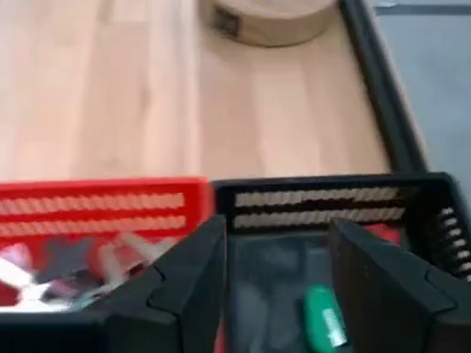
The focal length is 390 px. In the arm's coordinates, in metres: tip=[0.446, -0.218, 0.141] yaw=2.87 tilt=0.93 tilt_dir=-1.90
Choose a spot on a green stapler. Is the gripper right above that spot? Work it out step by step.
Green stapler: at (322, 316)
Spot straight below the gripper: (242, 332)
Error right in the image ≈ 0.046 m
Error up in the image ≈ 0.008 m
Image right, in the arm's axes = (cos(yaw), sin(yaw)) = (cos(2.87), sin(2.87)) = (-0.963, 0.268)
Image up, in the arm's axes = (-sin(yaw), cos(yaw)) = (-0.268, -0.963)
Move = error right × image right + error up × image up = 0.046 × (-0.963, 0.268) + 0.008 × (-0.268, -0.963) = (-0.046, 0.005) m
Target = tip + move = (0.446, -0.218) + (-0.046, 0.005) = (0.400, -0.213) m
Distance to move = √((-0.046)² + 0.005²) = 0.046 m
Lined up (within 0.02 m)? 0.046 ≥ 0.02, so no
